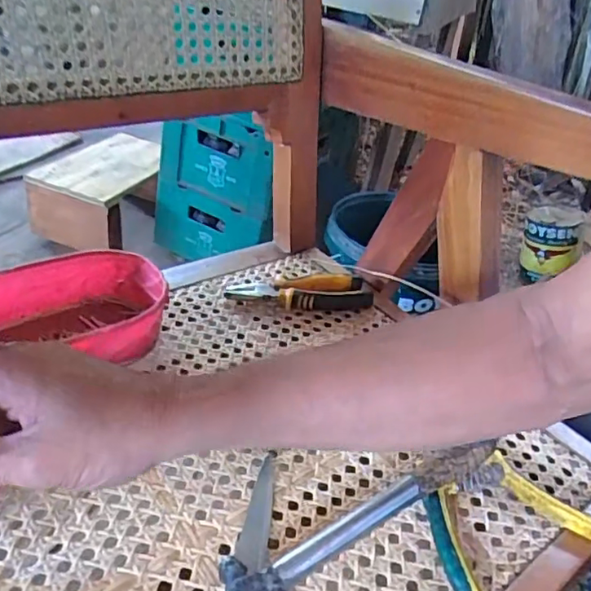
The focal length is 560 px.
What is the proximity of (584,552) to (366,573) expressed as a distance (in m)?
0.165

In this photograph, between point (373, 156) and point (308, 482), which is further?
point (373, 156)

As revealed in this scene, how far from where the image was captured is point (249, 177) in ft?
4.243

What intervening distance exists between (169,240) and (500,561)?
4.165 ft

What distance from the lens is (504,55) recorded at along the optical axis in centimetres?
228.1

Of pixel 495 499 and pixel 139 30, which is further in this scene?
pixel 139 30

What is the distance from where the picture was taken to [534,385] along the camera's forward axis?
32.9 centimetres

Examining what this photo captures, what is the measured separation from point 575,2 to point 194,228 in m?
1.781

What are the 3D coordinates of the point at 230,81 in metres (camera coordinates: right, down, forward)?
(-0.067, -0.220, 0.572)

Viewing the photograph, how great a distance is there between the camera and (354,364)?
0.322 meters

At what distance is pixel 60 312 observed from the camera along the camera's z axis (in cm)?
55.3

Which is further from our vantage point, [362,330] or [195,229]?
[195,229]

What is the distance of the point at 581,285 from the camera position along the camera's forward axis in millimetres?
311

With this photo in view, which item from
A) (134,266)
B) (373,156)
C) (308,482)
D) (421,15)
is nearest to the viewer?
(308,482)

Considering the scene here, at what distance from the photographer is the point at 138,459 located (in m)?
0.286

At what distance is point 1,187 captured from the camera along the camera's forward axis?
164.9cm

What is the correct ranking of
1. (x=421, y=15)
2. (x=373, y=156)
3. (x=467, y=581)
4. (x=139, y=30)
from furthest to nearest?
(x=373, y=156)
(x=421, y=15)
(x=139, y=30)
(x=467, y=581)

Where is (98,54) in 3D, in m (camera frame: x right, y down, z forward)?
(-0.171, -0.209, 0.484)

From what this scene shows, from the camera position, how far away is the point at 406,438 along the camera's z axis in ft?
1.093

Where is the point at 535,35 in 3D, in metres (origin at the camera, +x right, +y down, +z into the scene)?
(0.961, -1.039, 2.216)

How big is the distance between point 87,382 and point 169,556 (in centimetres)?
16.3

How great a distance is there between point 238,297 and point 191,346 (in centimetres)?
9.0

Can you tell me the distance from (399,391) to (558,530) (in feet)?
0.692
